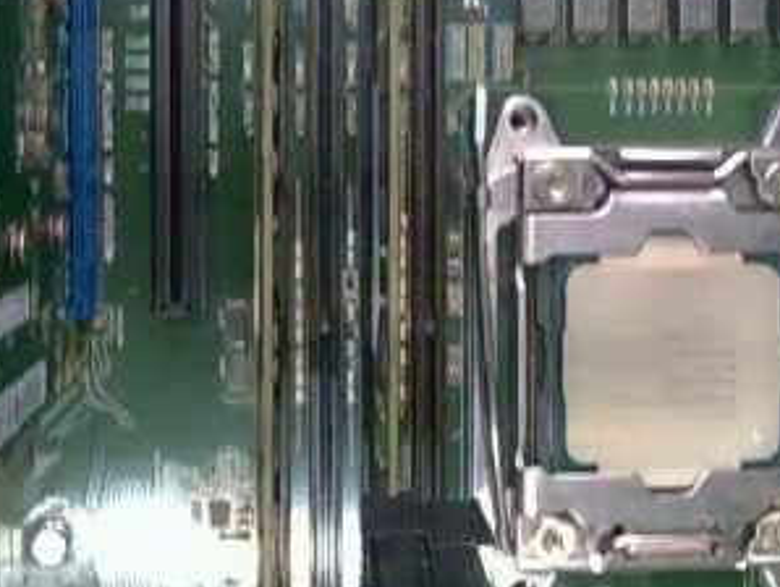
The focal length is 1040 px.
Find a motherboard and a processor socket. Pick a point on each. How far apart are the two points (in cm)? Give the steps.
Motherboard: at (145, 103), depth ~ 20.4 cm
Processor socket: at (663, 412), depth ~ 20.2 cm
Gap in the image plane ~ 11.8 cm
Depth gap = 20.4 - 20.2 = 0.2 cm
Distance = sqrt(gap in the image plane**2 + depth gap**2) = sqrt(11.8**2 + 0.2**2) = 11.8 cm
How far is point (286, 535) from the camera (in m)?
0.203
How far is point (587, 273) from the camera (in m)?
0.201
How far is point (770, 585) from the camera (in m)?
0.209
